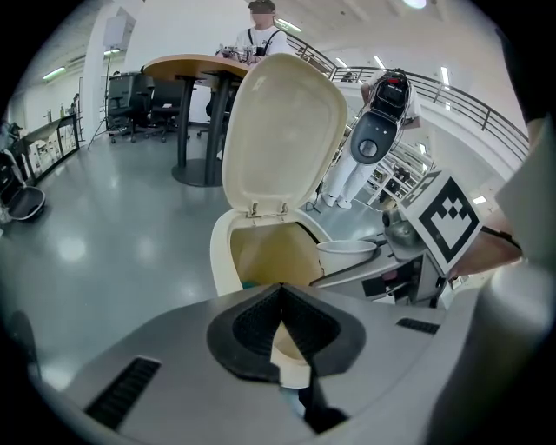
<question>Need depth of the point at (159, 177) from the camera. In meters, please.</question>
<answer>0.760 m, roughly.</answer>
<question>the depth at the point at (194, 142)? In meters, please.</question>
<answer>Roughly 1.437 m.</answer>
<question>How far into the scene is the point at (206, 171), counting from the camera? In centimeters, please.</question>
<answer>Approximately 82.9 cm.</answer>
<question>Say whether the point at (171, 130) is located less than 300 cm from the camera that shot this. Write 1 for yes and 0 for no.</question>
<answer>1</answer>
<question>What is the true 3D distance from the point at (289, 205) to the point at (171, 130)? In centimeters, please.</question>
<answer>Around 253.2 cm, point to point.</answer>
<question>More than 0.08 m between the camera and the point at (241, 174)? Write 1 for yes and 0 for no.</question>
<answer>1</answer>
